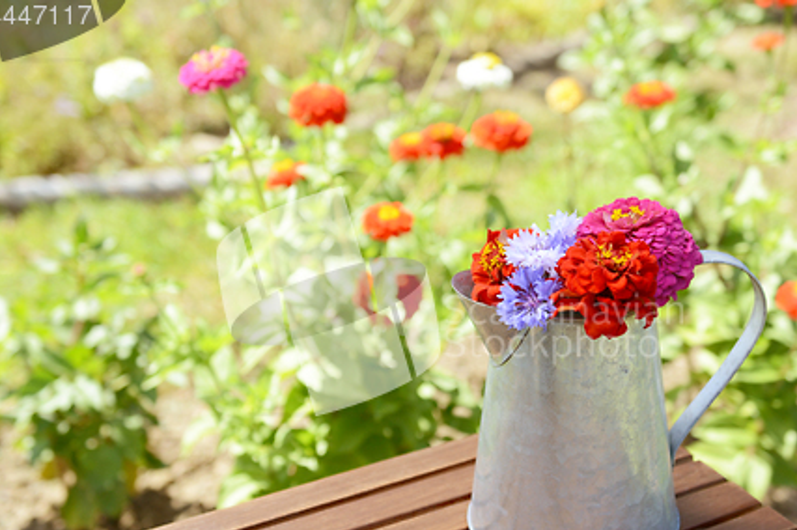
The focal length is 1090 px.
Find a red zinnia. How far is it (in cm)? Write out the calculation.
Position in the image: (609, 267)
Edge pixels: (559, 264), (657, 271)
Size in the image = √((657 - 559)² + (271 - 264)²) = 98 px
True size ≈ 6.2 cm
Distance = focal length × true size / size in the image = 1090 × 6.2 / 98 = 69.0 cm
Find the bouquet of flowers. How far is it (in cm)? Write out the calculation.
Position in the image: (588, 267)
Edge pixels: (475, 284), (699, 251)
Size in the image = √((699 - 475)² + (284 - 251)²) = 226 px
True size ≈ 14.5 cm
Distance = focal length × true size / size in the image = 1090 × 14.5 / 226 = 69.9 cm
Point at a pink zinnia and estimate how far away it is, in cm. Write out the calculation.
Position in the image: (654, 236)
Edge pixels: (603, 206), (693, 273)
Size in the image = √((693 - 603)² + (273 - 206)²) = 112 px
True size ≈ 7.3 cm
Distance = focal length × true size / size in the image = 1090 × 7.3 / 112 = 71.0 cm
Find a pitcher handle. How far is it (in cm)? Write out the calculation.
Position in the image: (730, 359)
Edge pixels: (672, 463), (751, 271)
Size in the image = √((751 - 672)² + (463 - 271)²) = 208 px
True size ≈ 14.5 cm
Distance = focal length × true size / size in the image = 1090 × 14.5 / 208 = 76.0 cm
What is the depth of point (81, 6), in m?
0.900
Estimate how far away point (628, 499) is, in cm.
75.3
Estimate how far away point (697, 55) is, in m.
1.514
